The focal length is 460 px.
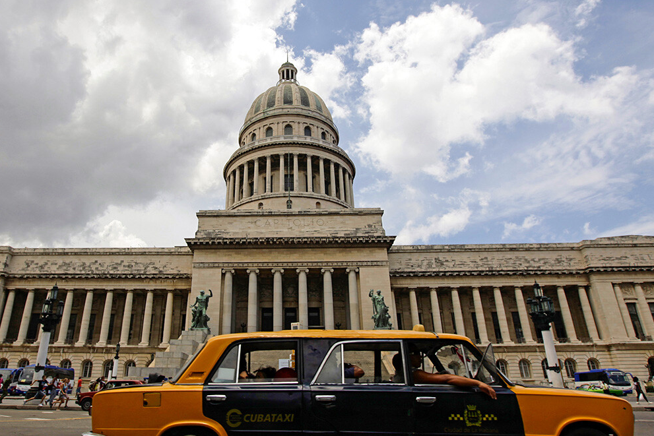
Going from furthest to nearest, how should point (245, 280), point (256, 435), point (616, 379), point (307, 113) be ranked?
point (307, 113) > point (245, 280) > point (616, 379) > point (256, 435)

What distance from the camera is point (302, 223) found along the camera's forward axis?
42.3 metres

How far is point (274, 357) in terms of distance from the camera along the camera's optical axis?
592 centimetres

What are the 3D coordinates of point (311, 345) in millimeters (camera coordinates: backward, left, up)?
(-6145, 217, -1694)

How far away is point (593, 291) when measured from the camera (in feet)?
152

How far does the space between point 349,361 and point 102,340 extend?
44.2 meters

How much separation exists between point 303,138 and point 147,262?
24.3 metres

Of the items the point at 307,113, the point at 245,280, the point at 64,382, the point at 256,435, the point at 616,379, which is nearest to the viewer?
the point at 256,435

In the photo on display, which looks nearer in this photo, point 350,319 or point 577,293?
point 350,319

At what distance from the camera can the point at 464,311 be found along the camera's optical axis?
4697cm

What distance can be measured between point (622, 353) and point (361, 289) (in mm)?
24668

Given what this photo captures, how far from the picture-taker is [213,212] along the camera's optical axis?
4249 centimetres

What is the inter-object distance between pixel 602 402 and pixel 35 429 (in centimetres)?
1335

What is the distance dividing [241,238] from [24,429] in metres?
28.3

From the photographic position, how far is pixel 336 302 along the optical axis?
42.9m

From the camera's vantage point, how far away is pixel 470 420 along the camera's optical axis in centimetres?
580

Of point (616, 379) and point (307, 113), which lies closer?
point (616, 379)

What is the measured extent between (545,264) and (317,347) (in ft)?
153

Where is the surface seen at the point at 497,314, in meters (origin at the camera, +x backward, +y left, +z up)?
(-46.28, -16.57, -9.47)

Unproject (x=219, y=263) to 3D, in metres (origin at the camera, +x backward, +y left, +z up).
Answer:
(-40.16, 9.44, -3.98)

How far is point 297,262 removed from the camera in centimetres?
4053

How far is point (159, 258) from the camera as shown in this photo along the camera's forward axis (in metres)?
46.8
